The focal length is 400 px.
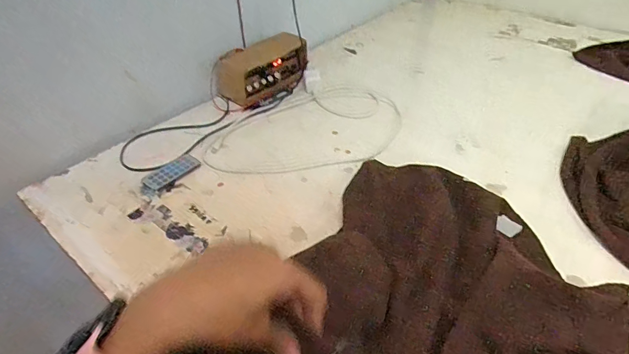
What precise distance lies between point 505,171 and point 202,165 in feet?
1.52

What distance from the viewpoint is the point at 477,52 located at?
92.8 cm

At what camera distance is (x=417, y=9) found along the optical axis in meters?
1.15

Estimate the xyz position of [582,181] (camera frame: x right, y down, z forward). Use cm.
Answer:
(38.5, 0.6, 57.7)

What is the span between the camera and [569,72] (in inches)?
32.86

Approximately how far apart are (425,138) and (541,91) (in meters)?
0.29

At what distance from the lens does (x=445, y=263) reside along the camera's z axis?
42.8 cm

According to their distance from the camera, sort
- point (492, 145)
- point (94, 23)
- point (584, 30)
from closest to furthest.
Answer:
point (94, 23) → point (492, 145) → point (584, 30)

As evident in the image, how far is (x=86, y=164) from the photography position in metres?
0.61

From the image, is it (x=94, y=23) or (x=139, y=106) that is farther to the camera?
(x=139, y=106)

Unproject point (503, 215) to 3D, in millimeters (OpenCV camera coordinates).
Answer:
(246, 50, 525)

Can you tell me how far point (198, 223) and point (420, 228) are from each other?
287 millimetres

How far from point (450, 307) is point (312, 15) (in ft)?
2.37

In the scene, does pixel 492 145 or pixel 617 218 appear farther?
pixel 492 145

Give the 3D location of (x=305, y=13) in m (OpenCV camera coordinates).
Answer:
(-0.019, -0.356, 0.883)

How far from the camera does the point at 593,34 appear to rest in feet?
3.16

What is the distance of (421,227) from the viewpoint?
18.38 inches

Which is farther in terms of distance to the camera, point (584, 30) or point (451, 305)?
point (584, 30)

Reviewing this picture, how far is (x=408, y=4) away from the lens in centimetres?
117.3

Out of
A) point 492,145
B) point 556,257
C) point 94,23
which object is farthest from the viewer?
point 492,145

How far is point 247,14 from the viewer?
774 mm

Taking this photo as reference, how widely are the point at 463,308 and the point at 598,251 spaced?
0.22 meters

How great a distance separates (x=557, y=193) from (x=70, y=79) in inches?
26.98
